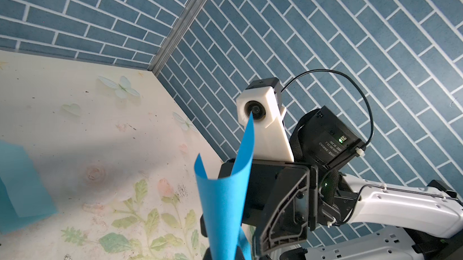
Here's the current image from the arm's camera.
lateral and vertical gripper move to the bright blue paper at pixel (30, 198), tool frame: 28 cm to the left; 10 cm down
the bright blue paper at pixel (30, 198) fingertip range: 33 cm
